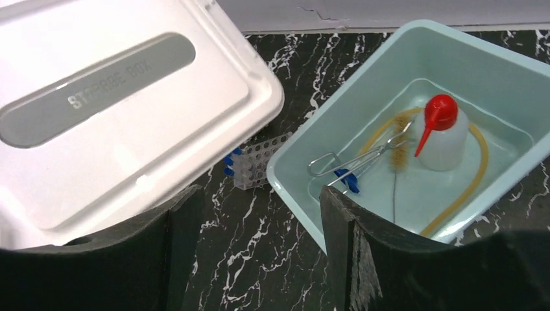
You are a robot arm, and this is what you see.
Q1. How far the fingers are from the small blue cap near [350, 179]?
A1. 307 millimetres

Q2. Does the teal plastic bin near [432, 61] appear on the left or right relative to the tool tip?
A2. right

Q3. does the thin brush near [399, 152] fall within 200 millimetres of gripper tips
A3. no

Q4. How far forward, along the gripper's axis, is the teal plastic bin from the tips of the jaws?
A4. 269 millimetres

